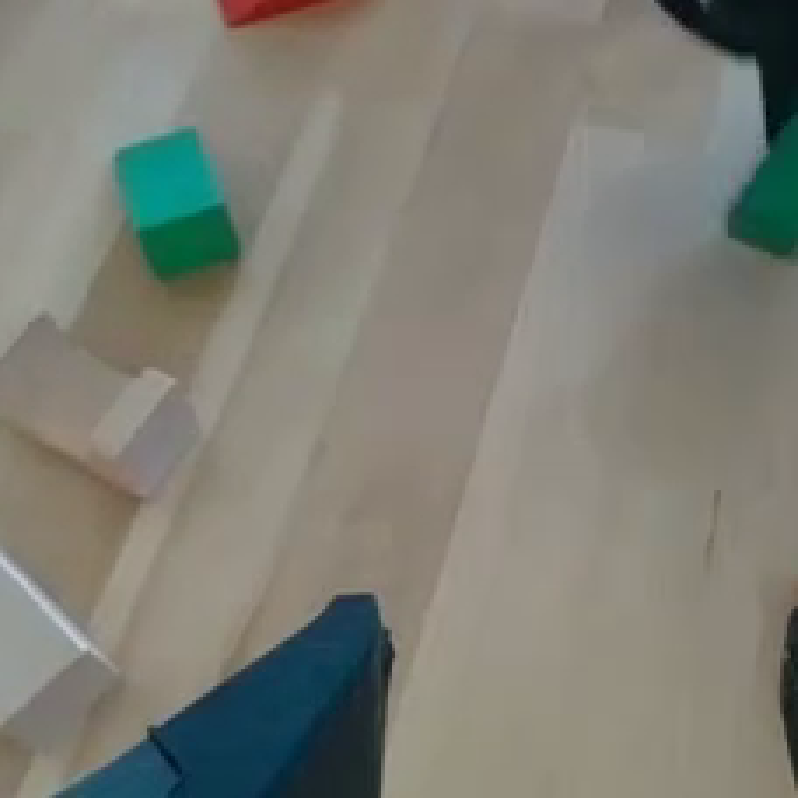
Q: Wider than 2 centimeters? I mean the small green cube at column 169, row 183.
A: yep
